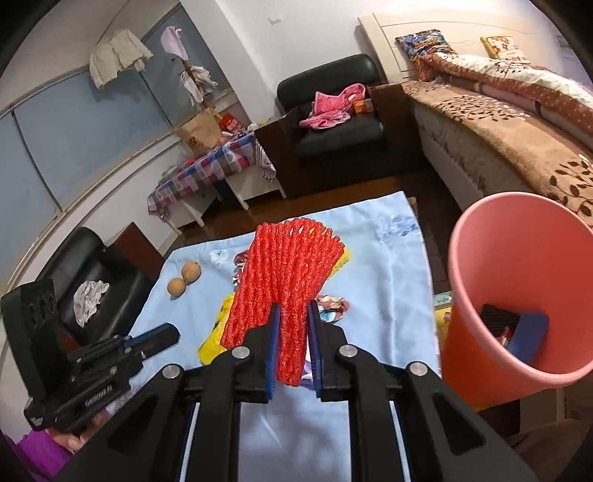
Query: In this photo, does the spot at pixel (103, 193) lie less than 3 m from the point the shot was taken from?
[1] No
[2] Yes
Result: 2
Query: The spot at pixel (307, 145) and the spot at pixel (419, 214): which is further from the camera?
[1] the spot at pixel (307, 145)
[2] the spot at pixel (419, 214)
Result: 1
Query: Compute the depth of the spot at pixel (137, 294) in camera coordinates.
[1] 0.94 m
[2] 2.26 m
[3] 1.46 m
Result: 1
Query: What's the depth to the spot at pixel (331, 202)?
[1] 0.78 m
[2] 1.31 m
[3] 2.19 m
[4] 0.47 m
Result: 2
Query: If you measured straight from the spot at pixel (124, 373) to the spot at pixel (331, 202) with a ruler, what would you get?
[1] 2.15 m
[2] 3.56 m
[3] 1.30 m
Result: 3
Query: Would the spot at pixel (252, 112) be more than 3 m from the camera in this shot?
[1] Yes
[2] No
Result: 2
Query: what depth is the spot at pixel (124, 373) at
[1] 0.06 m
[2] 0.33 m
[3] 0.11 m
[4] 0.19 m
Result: 3
